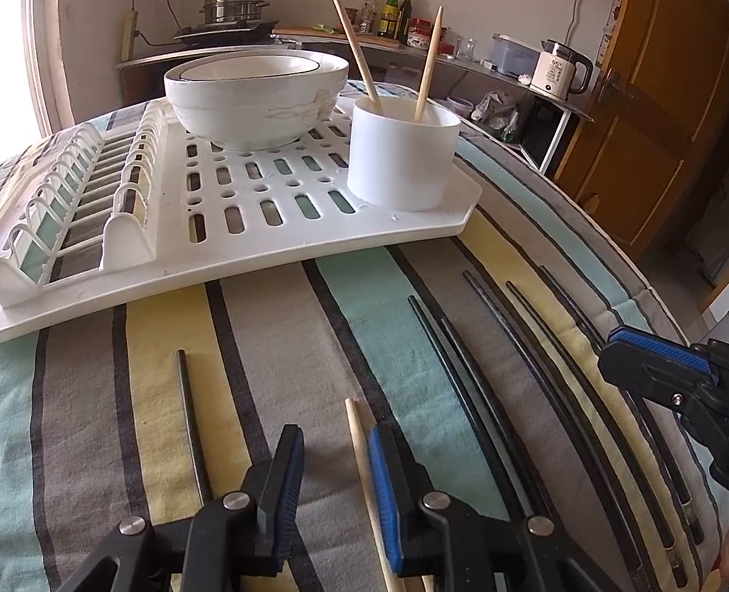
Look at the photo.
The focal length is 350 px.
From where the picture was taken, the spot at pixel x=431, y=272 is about 20.0 cm away.
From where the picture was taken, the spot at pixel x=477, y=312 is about 18.6 cm away.
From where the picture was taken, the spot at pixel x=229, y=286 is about 16.8 cm away.
